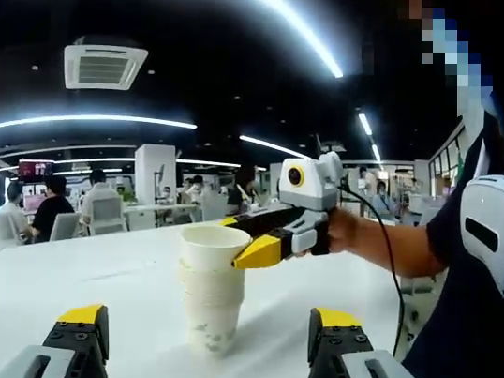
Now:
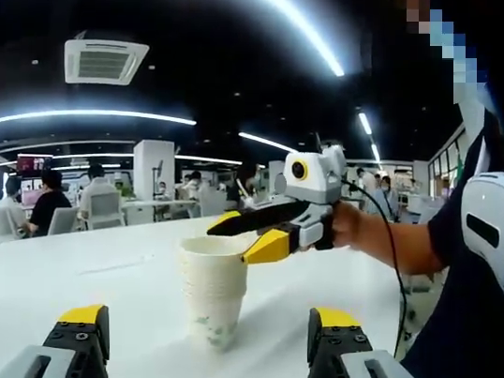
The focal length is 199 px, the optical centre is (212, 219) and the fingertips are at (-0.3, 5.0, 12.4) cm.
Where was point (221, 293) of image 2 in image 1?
[219, 301]
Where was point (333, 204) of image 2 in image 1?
[328, 210]
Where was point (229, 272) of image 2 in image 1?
[226, 278]
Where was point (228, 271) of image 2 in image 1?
[225, 277]
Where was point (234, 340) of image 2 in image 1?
[234, 345]
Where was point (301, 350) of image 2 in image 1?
[300, 354]
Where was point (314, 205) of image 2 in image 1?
[309, 212]
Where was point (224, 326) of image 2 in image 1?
[222, 334]
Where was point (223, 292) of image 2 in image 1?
[220, 300]
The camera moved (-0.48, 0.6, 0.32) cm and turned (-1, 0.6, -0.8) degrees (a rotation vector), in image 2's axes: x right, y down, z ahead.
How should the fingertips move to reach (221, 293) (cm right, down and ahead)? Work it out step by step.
Match in image 1: (219, 301)
Lens distortion: small
Corrected for the turn = (219, 301) rotated by (1, -0.6, 0.8) degrees = (216, 297)
Disparity in x = 216 − 221 = -5 px, too small to triangulate
Depth by eye ≈ 18.0 cm
Right of the camera ≈ 0.9 cm
Down from the camera ≈ 7.0 cm
Offset = (right, down, depth) − fingertips = (0.9, 7.0, 18.0) − (-0.3, 5.0, 12.4) = (1.2, 2.0, 5.6) cm
Between the fingers? no
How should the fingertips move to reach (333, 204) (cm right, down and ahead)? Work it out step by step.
Match in image 1: (328, 210)
Lens distortion: too large to triangulate
Depth by eye ≈ 23.2 cm
Right of the camera ≈ 16.2 cm
Down from the camera ≈ -2.1 cm
Offset = (right, down, depth) − fingertips = (16.2, -2.1, 23.2) − (-0.3, 5.0, 12.4) = (16.5, -7.1, 10.8) cm
Between the fingers? no
